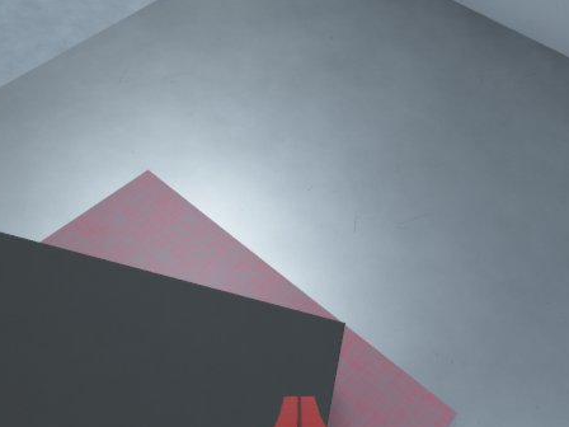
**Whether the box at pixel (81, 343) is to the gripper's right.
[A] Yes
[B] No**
B

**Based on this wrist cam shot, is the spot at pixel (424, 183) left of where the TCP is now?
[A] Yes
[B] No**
B

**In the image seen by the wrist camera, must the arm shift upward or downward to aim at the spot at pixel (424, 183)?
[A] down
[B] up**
B

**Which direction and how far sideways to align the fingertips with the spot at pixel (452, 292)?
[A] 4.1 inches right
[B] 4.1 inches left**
A

